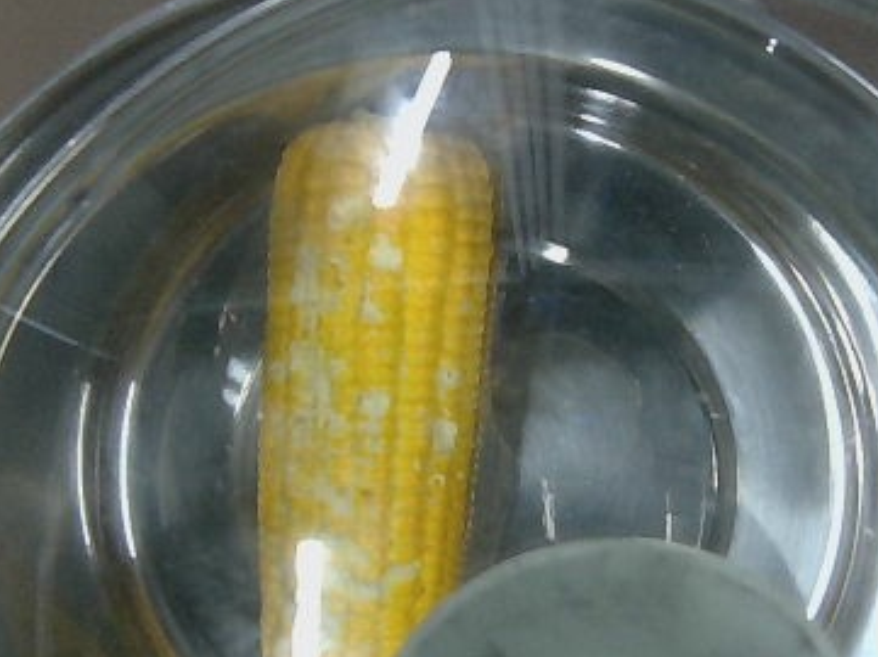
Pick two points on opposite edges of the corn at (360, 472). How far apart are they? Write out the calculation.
Actual span ≈ 4.7 cm
Edges: (262, 467), (471, 478)
Apparent span = √((471 - 262)² + (478 - 467)²) = 209 px
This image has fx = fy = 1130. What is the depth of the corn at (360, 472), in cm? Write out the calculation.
Distance = focal length × actual span / apparent span = 1130 × 4.7 / 209 = 25.4 cm
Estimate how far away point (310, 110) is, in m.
0.209
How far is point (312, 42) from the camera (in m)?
0.189
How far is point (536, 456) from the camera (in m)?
0.286
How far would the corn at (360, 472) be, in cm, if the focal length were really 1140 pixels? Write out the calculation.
Distance = focal length × actual span / apparent span = 1140 × 4.7 / 209 = 25.6 cm
